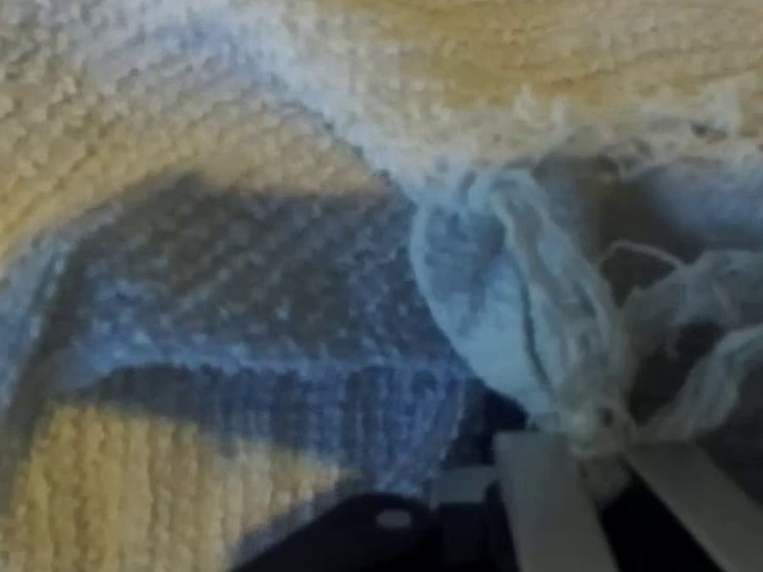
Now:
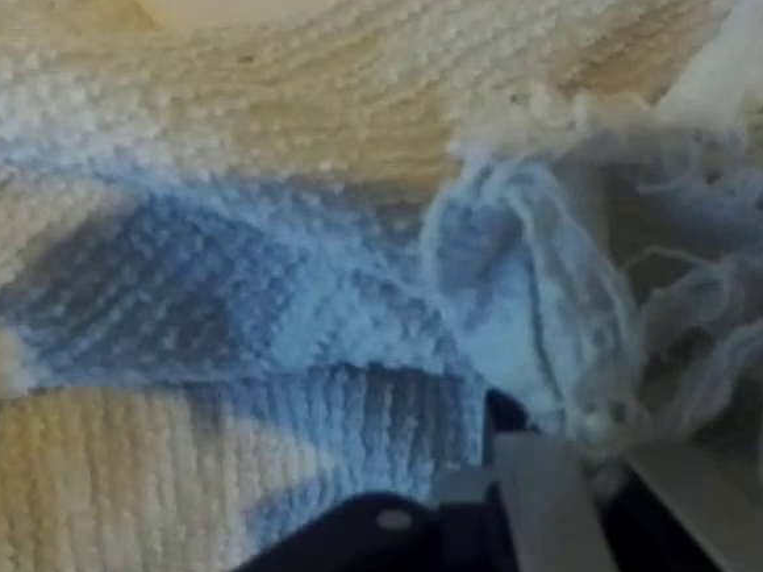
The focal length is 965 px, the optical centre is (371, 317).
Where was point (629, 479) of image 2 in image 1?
on the gripper
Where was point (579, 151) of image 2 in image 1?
moved
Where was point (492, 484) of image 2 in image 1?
on the gripper
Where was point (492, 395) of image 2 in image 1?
moved
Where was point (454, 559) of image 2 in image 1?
on the gripper
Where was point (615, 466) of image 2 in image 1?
on the gripper
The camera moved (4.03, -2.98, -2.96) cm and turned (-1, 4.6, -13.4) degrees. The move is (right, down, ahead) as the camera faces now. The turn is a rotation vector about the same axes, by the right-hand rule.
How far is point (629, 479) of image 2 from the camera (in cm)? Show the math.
Match in image 1: it moves with the camera, so can't triangulate
Depth by eye ≈ 13.3 cm
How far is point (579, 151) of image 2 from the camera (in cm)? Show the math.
Match in image 1: it moved, so can't triangulate
Depth by eye ≈ 13.3 cm
